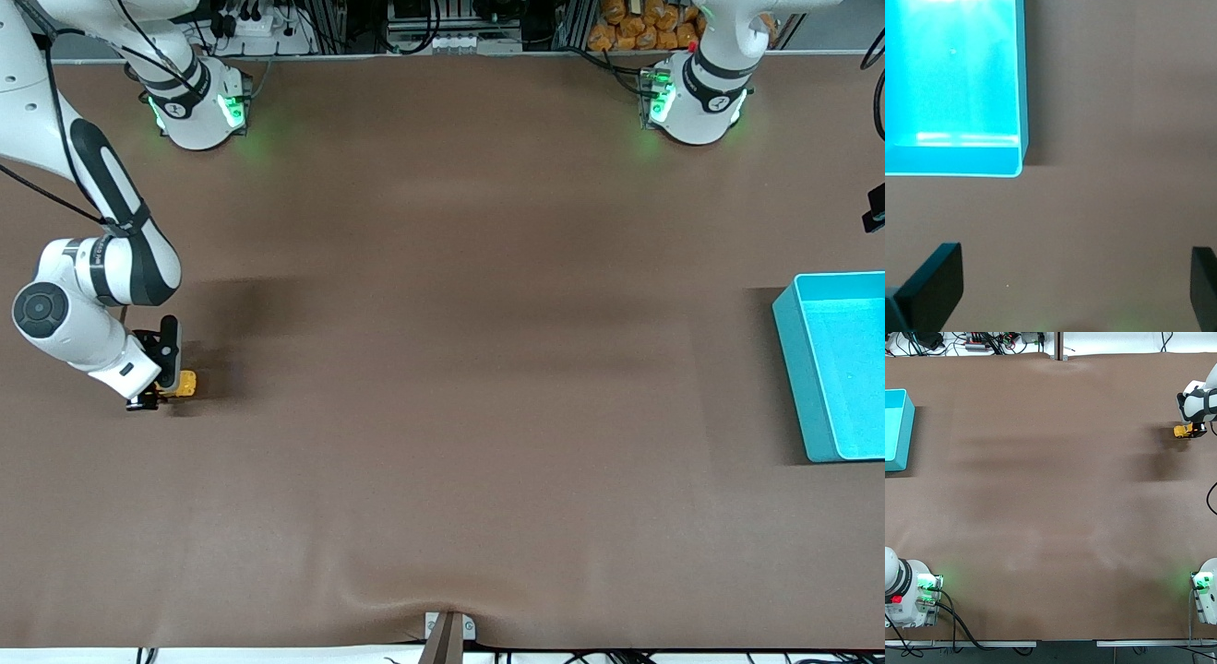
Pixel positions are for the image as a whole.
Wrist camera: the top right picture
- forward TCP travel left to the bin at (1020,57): 0.374 m
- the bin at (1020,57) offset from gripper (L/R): 0.101 m to the left
